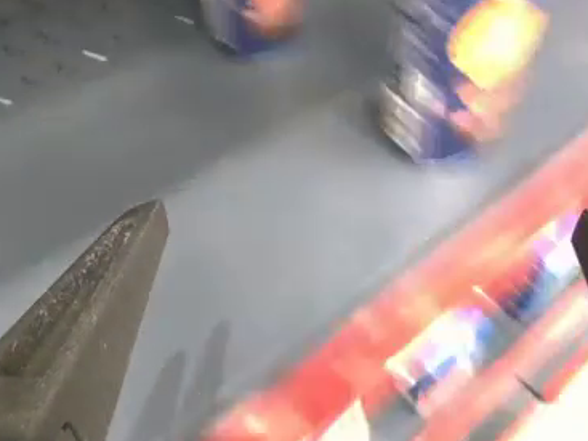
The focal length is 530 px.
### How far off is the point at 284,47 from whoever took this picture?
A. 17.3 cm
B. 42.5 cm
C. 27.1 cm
B

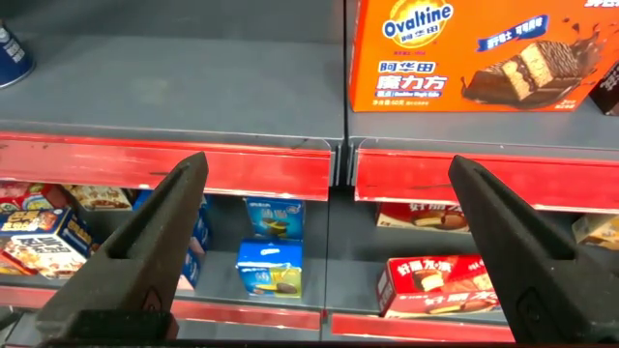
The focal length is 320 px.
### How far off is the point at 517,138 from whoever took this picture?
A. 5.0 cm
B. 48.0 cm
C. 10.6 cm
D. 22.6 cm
D

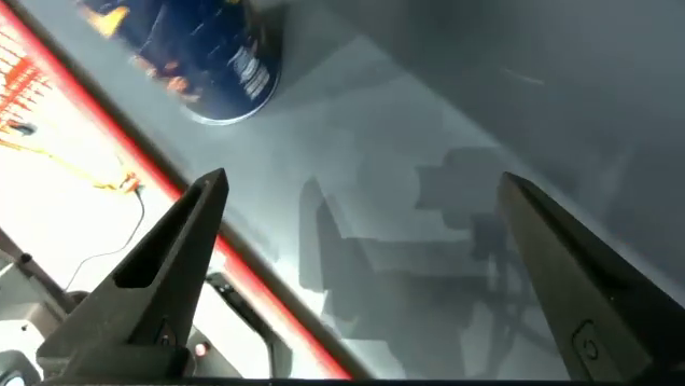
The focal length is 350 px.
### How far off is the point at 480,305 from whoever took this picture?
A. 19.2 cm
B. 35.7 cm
A

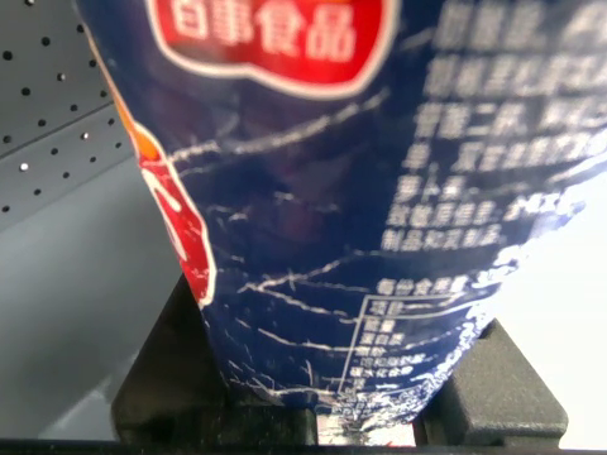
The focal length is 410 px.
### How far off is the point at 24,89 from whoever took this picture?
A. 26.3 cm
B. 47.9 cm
A

